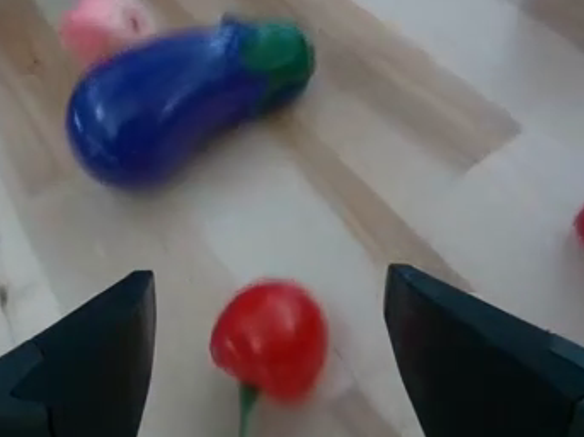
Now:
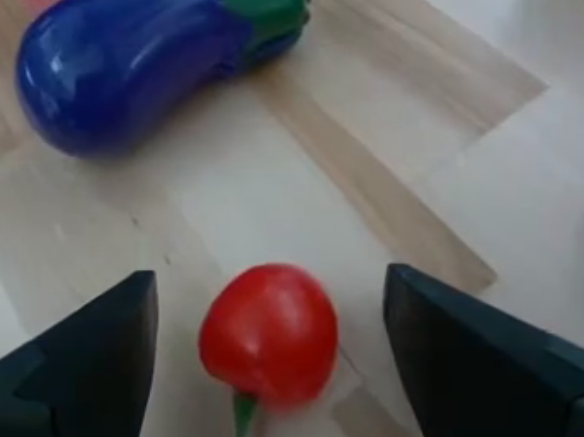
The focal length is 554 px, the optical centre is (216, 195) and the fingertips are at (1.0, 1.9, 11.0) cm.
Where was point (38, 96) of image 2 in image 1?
[84, 138]
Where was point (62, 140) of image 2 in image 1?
[103, 174]
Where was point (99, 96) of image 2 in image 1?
[136, 138]
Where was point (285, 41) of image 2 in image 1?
[294, 90]
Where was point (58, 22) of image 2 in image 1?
[103, 80]
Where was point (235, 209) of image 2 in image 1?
[250, 234]
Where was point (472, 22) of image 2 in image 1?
[461, 71]
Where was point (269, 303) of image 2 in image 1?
[271, 310]
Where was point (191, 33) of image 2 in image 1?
[213, 85]
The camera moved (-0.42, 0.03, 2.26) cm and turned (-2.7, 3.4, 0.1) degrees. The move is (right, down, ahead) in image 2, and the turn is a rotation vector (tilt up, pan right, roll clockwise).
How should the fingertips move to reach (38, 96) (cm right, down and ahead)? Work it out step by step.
In image 1: (84, 138)
Lens distortion: small, but there's too little parallax to triangulate reliably
Depth ≈ 12.5 cm
Right of the camera = (x − centre x) × depth ÷ focal length = (38 − 216) × 12.5 ÷ 554 = -4.0 cm
Down from the camera = (y − centre y) × depth ÷ focal length = (96 − 195) × 12.5 ÷ 554 = -2.2 cm
From the fingertips = (right, down, depth) − fingertips = (-4.0, -2.2, 12.5) − (1.0, 1.9, 11.0) = (-5.0, -4.1, 1.5) cm
Between the fingers? no
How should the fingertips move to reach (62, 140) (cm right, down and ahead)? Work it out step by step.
In image 1: (103, 174)
Lens distortion: small
Corrected for the turn = (103, 174) rotated by (2.7, -3.4, -0.1) degrees = (68, 148)
Disparity in y = 148 − 140 = 8 px, too small to triangulate
Depth ≈ 12.9 cm
Right of the camera = (x − centre x) × depth ÷ focal length = (62 − 216) × 12.9 ÷ 554 = -3.6 cm
Down from the camera = (y − centre y) × depth ÷ focal length = (140 − 195) × 12.9 ÷ 554 = -1.3 cm
From the fingertips = (right, down, depth) − fingertips = (-3.6, -1.3, 12.9) − (1.0, 1.9, 11.0) = (-4.6, -3.2, 1.9) cm
Between the fingers? no
